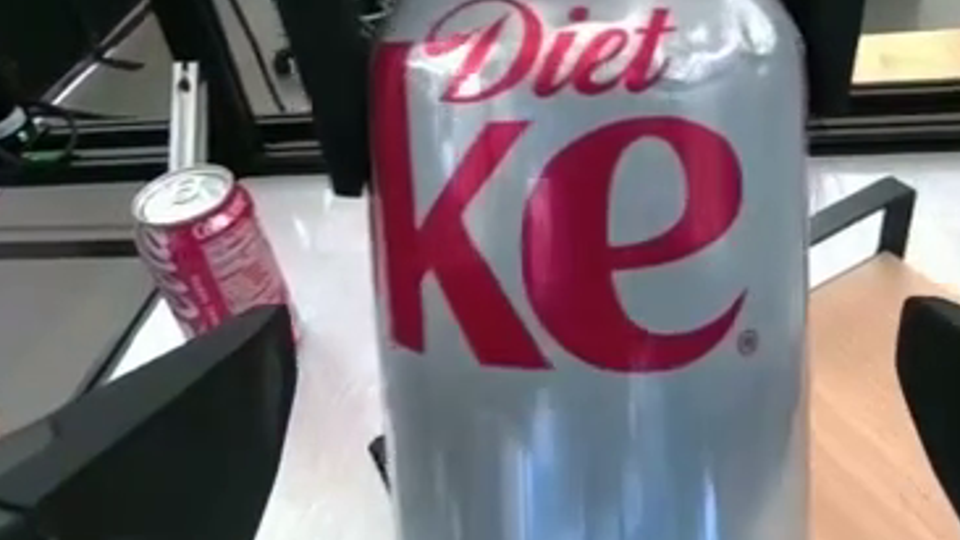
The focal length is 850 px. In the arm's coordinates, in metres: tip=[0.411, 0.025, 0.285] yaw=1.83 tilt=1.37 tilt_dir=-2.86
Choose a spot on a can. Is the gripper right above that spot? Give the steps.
Can: pixel (588, 263)
Going straight down, the gripper lands at: (601, 351)
Offset right in the image ≈ 0.000 m
Offset up in the image ≈ 0.000 m
Image right, in the arm's axes = (cos(yaw), sin(yaw)) = (cos(1.83), sin(1.83)) = (-0.256, 0.967)
Image up, in the arm's axes = (-sin(yaw), cos(yaw)) = (-0.967, -0.256)
Move = offset right * image right + offset up * image up = 0.000 * (-0.256, 0.967) + 0.000 * (-0.967, -0.256) = (0.000, 0.000) m
Target = tip + move = (0.411, 0.025) + (0.000, 0.000) = (0.411, 0.025) m
Distance to move = sqrt(0.000^2 + 0.000^2) = 0.000 m
Lined up (within 0.02 m)? 0.000 < 0.02, so yes
